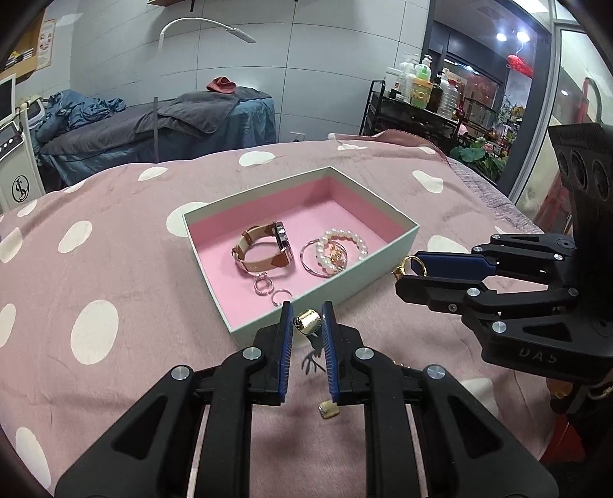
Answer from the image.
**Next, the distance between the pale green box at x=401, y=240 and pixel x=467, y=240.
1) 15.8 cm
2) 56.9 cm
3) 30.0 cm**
1

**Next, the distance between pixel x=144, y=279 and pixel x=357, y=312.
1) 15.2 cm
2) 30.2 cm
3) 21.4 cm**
3

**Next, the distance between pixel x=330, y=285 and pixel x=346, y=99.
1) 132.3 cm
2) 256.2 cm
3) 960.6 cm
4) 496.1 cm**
1

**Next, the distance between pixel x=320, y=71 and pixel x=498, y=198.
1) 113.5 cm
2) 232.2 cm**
1

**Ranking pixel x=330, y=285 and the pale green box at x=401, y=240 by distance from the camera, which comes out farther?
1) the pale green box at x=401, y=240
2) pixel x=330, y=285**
1

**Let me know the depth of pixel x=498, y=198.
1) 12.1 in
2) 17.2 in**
2

